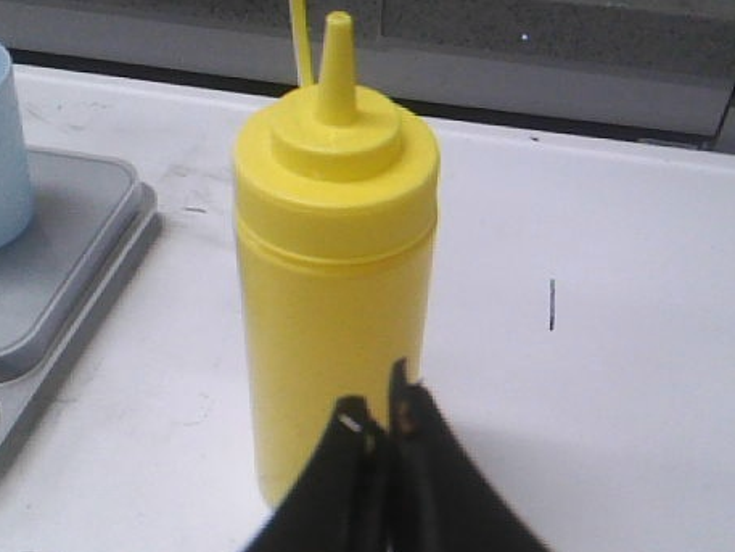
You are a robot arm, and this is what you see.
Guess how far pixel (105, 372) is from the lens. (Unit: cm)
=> Around 37 centimetres.
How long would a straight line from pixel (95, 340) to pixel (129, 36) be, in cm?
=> About 26 centimetres.
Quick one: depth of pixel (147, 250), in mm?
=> Around 434 millimetres.
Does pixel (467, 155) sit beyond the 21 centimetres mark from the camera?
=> Yes
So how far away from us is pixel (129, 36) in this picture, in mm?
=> It's 547 millimetres away.
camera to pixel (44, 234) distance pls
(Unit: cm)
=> 39 centimetres, roughly.
